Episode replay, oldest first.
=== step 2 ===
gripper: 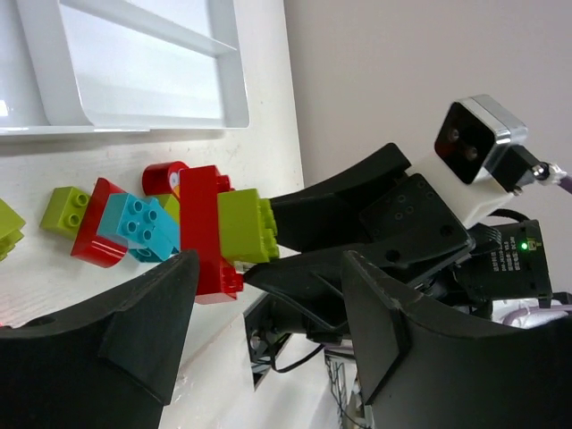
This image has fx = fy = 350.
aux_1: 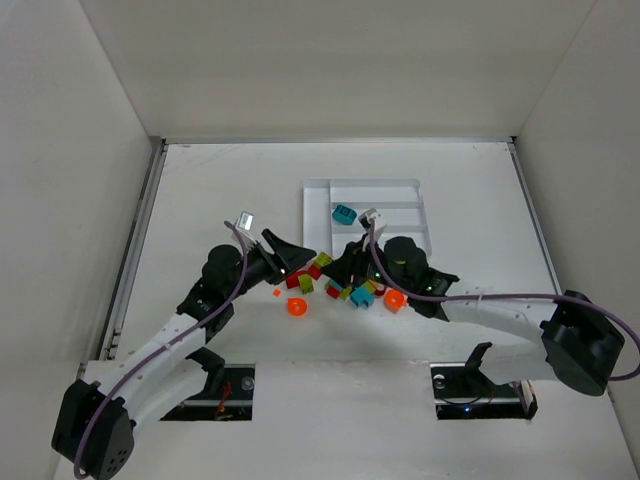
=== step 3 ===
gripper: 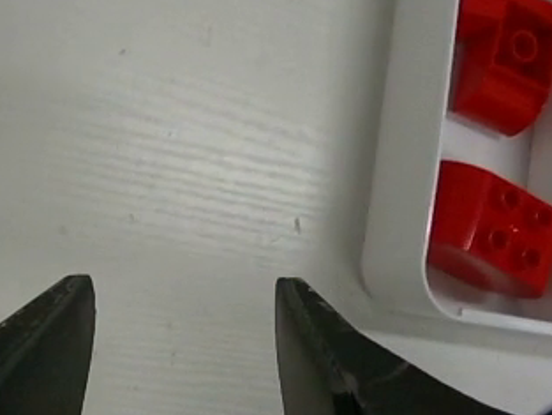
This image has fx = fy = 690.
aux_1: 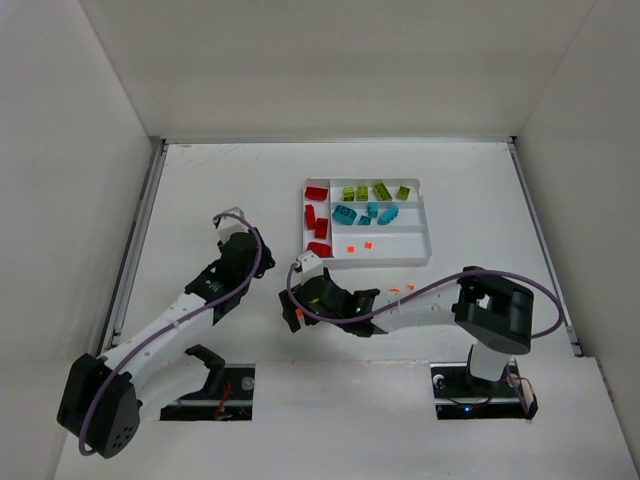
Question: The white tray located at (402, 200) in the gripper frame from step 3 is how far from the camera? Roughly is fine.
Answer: 26 cm

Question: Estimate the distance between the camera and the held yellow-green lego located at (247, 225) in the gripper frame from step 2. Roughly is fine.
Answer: 17 cm

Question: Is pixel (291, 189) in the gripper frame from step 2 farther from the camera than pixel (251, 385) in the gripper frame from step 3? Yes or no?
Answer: yes

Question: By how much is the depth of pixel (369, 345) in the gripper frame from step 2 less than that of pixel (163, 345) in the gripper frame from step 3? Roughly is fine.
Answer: 14 cm

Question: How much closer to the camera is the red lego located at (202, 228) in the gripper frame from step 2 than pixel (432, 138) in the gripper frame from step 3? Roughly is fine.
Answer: 8 cm

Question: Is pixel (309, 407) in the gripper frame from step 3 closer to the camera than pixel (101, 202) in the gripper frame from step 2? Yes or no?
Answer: yes

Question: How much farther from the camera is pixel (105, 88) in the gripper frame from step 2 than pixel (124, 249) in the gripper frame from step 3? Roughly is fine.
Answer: 5 cm

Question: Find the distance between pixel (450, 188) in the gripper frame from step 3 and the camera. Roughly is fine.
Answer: 26 cm

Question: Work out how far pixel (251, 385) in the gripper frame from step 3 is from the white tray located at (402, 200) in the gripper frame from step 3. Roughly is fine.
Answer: 9 cm

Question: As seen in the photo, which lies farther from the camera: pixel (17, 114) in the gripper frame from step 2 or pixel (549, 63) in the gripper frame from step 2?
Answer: pixel (549, 63) in the gripper frame from step 2

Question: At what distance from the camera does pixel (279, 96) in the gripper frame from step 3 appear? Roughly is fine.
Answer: 27 cm

